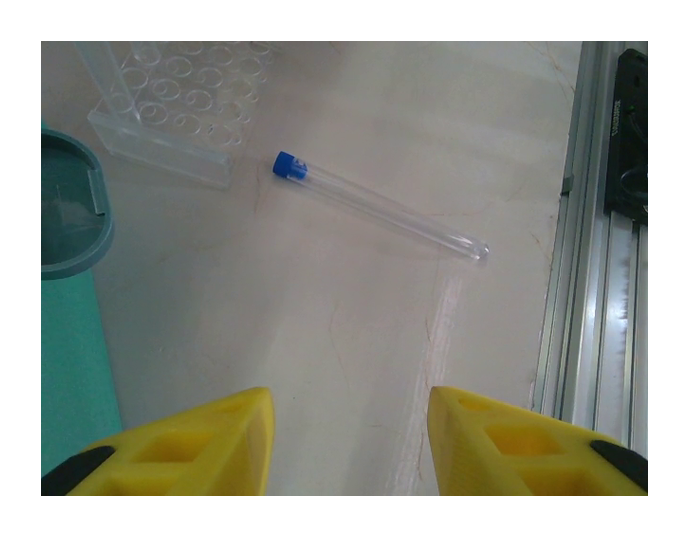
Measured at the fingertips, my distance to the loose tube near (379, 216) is 7.3 inches.
